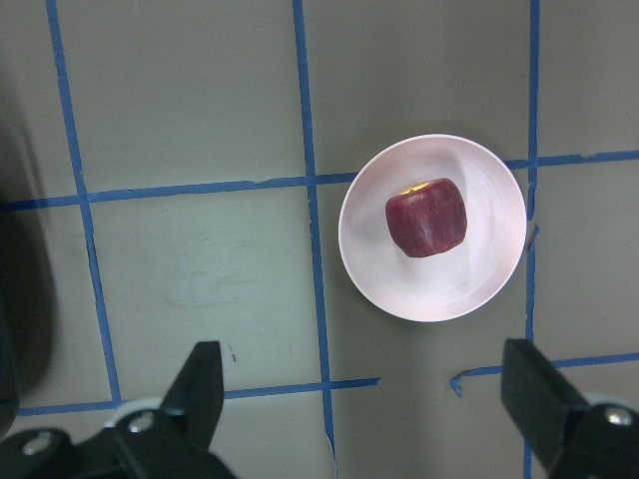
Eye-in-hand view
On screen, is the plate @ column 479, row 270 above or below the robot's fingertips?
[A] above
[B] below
[A]
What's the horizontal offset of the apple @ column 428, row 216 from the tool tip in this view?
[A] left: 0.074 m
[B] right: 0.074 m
[B]
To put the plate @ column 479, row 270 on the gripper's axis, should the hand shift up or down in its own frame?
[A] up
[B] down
[B]
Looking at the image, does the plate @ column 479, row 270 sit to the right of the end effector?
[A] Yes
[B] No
[A]
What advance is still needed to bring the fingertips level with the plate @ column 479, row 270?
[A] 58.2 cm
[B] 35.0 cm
[B]
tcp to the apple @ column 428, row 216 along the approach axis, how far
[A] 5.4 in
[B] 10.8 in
[B]
